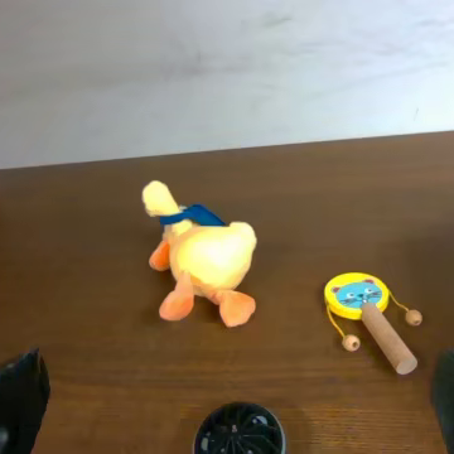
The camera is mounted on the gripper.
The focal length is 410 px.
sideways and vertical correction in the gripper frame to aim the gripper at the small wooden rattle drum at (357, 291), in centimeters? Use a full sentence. The sideways and vertical offset from the gripper's axis to the small wooden rattle drum at (357, 291) is 9.2 cm right and 11.9 cm down.
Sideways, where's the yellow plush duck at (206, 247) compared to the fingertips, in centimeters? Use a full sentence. The side-to-side move that centers the gripper on the yellow plush duck at (206, 247) is 3.0 cm left.
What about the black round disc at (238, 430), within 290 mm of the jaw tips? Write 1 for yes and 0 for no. 1
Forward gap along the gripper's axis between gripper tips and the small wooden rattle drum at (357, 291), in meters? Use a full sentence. The approach depth from the fingertips to the small wooden rattle drum at (357, 291) is about 0.202 m.
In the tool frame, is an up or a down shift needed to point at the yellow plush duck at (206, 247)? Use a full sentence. To aim directly at the yellow plush duck at (206, 247), the end effector must shift, in its own frame, down.
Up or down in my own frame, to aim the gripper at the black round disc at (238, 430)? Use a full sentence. In gripper coordinates, the vertical direction toward the black round disc at (238, 430) is down.
